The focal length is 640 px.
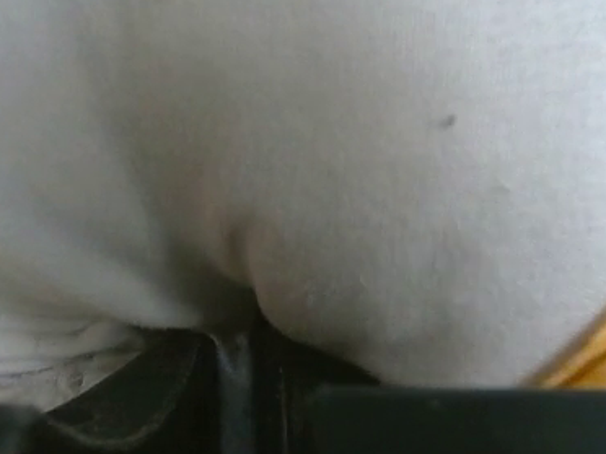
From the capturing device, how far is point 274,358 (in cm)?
9.7

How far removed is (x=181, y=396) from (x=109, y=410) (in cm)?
1.1

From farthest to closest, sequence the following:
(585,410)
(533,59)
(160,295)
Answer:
(160,295)
(533,59)
(585,410)

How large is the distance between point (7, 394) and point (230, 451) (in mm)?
44

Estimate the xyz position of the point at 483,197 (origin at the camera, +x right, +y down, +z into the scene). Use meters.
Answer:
(0.025, -0.004, 0.092)

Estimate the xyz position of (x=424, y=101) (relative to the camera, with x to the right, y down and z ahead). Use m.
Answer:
(0.017, -0.017, 0.089)

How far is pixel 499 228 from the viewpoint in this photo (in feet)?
0.304

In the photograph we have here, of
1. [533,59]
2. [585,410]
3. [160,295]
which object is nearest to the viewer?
[585,410]

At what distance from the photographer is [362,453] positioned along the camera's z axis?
3.7 centimetres

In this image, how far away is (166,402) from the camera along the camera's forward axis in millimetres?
76

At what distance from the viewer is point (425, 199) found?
93mm

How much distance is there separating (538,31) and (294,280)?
0.166 feet

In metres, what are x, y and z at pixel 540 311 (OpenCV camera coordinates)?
(0.035, 0.013, 0.096)

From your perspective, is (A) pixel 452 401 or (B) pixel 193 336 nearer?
(A) pixel 452 401

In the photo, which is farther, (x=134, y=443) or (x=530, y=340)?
(x=530, y=340)

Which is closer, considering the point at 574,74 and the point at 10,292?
the point at 574,74

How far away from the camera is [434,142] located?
9.1 cm

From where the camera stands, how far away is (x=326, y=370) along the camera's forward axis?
0.090 meters

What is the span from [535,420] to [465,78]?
0.063 metres

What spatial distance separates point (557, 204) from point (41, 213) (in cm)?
8.3

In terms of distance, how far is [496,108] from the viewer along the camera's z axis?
0.088 m

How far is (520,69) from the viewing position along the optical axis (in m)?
0.087
